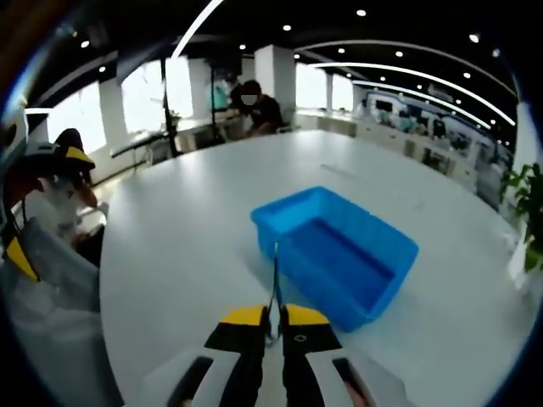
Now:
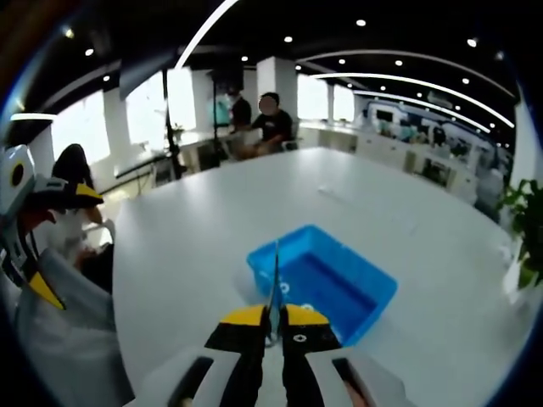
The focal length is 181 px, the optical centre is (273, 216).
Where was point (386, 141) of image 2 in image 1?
[385, 130]
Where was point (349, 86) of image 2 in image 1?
[349, 76]
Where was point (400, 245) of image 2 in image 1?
[409, 218]
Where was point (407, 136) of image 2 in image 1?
[407, 127]
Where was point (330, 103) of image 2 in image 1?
[329, 92]
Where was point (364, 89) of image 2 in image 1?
[363, 79]
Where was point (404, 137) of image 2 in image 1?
[403, 128]
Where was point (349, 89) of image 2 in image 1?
[348, 79]
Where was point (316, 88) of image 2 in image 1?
[314, 77]
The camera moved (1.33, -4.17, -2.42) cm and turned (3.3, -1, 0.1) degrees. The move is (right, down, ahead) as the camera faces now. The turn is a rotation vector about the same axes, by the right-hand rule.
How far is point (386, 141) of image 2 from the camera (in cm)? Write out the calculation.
In image 1: (385, 130)
Lens distortion: too large to triangulate
Depth by eye ≈ 196.5 cm
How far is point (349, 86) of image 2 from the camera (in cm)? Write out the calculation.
In image 1: (349, 76)
Lens distortion: too large to triangulate
Depth by eye ≈ 424.8 cm
